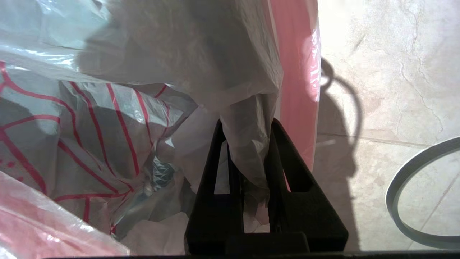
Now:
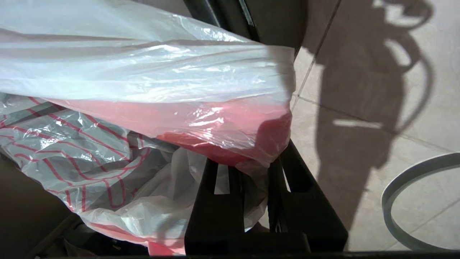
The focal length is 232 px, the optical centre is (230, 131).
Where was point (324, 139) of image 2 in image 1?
[320, 161]
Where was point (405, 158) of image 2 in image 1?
[395, 160]
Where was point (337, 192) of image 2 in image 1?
[345, 208]
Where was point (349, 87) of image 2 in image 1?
[330, 110]
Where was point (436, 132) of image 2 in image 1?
[412, 132]
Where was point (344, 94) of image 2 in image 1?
[327, 117]
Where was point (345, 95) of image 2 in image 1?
[329, 118]
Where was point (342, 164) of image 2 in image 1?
[342, 180]
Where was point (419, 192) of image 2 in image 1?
[416, 188]
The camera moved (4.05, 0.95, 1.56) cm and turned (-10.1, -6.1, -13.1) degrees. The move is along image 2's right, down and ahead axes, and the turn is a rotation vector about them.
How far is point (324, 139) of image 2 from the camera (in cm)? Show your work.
Match in image 1: (320, 161)
Lens distortion: small
Corrected for the turn = (320, 161) rotated by (10.1, 6.1, 13.1) degrees = (343, 144)
Disparity in x = 343 - 324 = 19 px
Pixels from centre = 343 - 230 = 113 px
Depth = (focal length * move right - pixels from centre * move ahead) / disparity = (232 * 4.05 - 113 * 1.56) / 19 = (939.6 - 176.28) / 19 = 763.32 / 19 = 40.2 cm
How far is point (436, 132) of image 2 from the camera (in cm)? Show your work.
Match in image 1: (412, 132)
Lens distortion: small
Corrected for the turn = (412, 132) rotated by (10.1, 6.1, 13.1) degrees = (454, 138)
Disparity in x = 454 - 436 = 18 px
Pixels from centre = 454 - 230 = 224 px
Depth = (focal length * move right - pixels from centre * move ahead) / disparity = (232 * 4.05 - 224 * 1.56) / 18 = (939.6 - 349.44) / 18 = 590.16 / 18 = 32.8 cm
